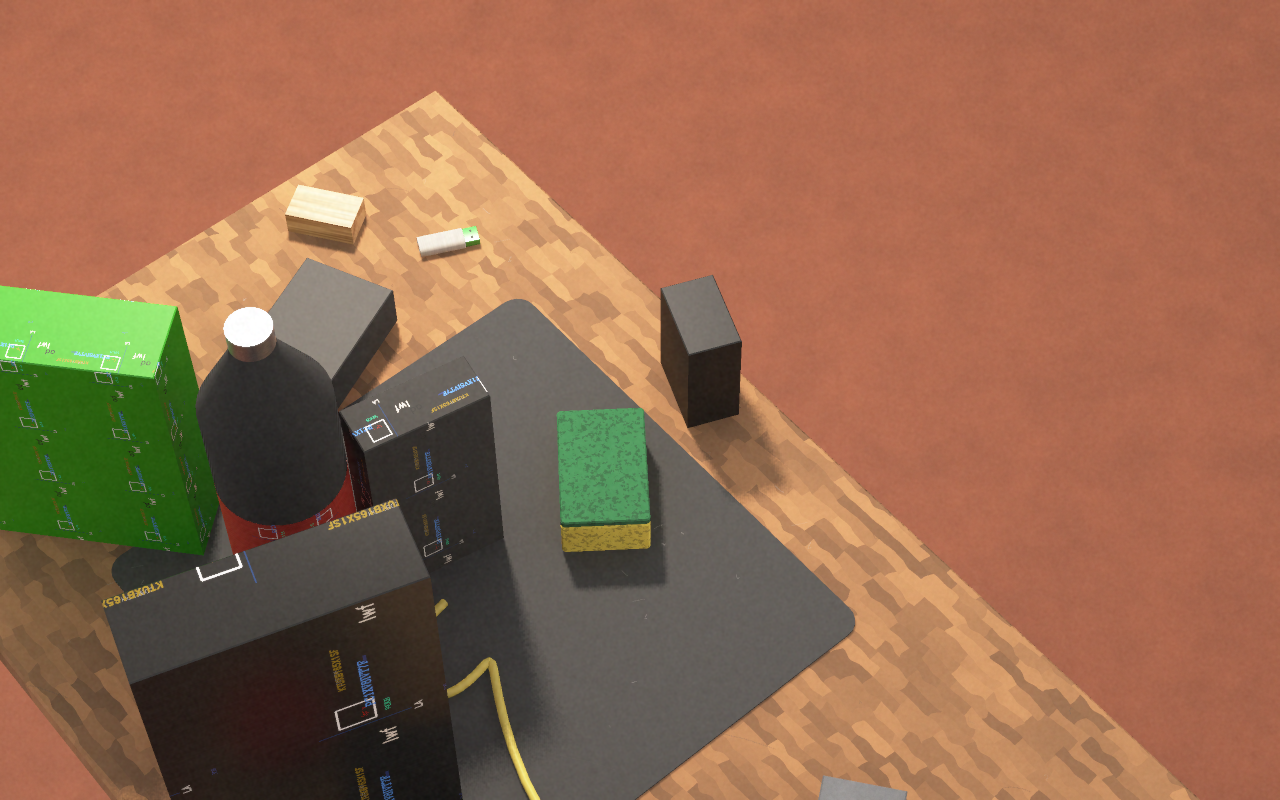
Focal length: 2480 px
Operator: Please check if the sponge at column 603, row 480's width goes beyond 0.04 metres. Write 1 for yes and 0 for no.
Robot: 1
Operator: Estimate, in the real 3D scene, the distance from the box at column 430, row 460 to the bottle at column 271, row 436. Tell me briefly.
Robot: Straight line: 0.15 metres.
Operator: I'd like the real length of the sponge at column 603, row 480, please. Tell me briefly.
Robot: Roughly 0.10 metres.
Operator: How far is it from the plug at column 448, row 241 over to the sponge at column 603, row 480? Tell me briefly.
Robot: 0.28 metres
